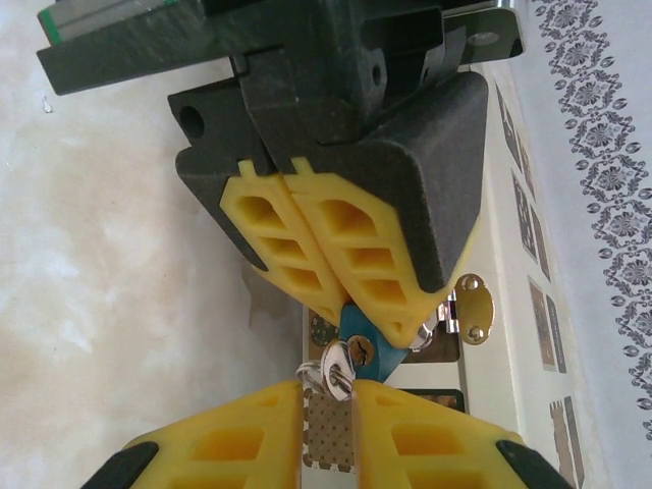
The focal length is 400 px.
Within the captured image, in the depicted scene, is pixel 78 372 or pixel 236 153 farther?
pixel 78 372

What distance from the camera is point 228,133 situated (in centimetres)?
7.3

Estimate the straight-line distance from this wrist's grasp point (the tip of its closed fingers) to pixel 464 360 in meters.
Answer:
0.052

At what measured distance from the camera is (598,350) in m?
0.494

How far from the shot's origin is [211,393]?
18.7 centimetres

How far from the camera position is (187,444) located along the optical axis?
64mm

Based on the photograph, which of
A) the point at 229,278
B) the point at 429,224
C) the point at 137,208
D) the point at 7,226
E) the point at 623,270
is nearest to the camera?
the point at 429,224

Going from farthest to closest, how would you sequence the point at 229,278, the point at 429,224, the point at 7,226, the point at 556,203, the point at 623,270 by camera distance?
the point at 556,203 > the point at 623,270 > the point at 229,278 > the point at 7,226 > the point at 429,224

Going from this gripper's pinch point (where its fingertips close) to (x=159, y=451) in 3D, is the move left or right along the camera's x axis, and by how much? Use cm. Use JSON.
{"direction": "left", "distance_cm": 2.7}

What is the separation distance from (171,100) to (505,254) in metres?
0.115

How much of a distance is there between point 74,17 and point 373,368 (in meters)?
0.099

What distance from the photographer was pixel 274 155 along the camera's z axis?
0.222 ft

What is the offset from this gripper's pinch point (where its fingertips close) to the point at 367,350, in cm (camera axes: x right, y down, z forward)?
(1.0, -0.8, 1.3)

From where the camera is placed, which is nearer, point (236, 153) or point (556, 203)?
point (236, 153)

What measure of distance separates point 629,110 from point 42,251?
0.612m

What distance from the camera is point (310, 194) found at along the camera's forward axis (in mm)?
72

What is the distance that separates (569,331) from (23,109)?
0.550 meters

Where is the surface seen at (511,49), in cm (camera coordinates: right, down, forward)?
(6.3, -6.8, 13.5)

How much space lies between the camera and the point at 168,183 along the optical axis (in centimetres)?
19.8

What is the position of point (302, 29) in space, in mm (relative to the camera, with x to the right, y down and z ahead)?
(-3, -28, 51)

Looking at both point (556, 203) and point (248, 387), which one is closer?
point (248, 387)

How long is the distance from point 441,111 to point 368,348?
6.2 cm

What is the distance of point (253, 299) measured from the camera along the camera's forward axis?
21.3 cm

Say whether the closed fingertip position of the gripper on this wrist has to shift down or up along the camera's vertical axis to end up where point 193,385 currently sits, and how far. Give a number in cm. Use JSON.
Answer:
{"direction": "down", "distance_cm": 2.7}

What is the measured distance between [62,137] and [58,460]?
130 millimetres

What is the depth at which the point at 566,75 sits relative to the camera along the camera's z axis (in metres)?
0.542

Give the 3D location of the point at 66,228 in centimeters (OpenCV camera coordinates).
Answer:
(-10.8, -0.8, 16.5)
